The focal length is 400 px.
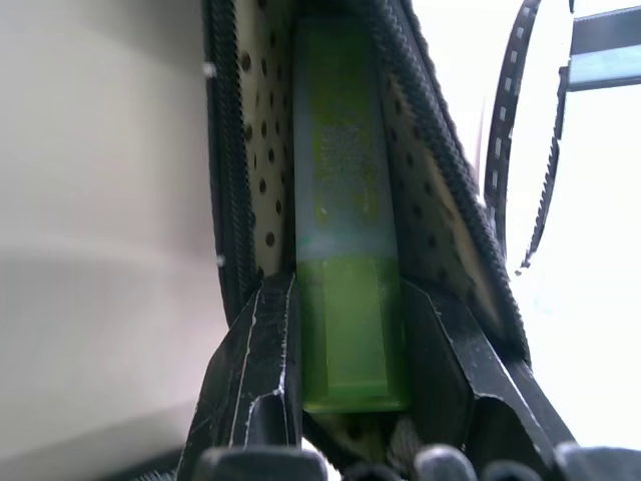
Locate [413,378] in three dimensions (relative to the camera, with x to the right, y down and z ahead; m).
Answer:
(0.019, 0.027, 0.077)

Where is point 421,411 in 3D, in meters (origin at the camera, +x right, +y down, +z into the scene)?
(0.020, 0.032, 0.073)

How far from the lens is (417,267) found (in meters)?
0.089

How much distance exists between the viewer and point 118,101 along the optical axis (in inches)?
3.69

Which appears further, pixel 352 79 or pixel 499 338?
pixel 352 79

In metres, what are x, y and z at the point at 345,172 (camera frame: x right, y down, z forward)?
(0.007, -0.016, 0.094)

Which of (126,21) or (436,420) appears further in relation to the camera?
(126,21)

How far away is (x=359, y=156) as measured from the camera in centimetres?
9.5

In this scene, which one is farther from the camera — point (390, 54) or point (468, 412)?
point (390, 54)

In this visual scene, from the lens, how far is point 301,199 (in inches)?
3.67

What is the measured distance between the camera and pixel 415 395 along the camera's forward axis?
75mm

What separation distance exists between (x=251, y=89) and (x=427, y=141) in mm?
36

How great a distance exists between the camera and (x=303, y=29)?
104mm

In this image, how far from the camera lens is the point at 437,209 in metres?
0.077

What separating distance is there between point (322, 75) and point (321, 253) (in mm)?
47

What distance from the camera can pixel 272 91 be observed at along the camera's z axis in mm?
87

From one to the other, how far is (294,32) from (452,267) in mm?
73

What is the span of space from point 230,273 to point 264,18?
2.24 inches

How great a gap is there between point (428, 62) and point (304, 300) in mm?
54

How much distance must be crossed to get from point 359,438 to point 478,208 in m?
0.052

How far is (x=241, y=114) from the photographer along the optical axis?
0.075 m
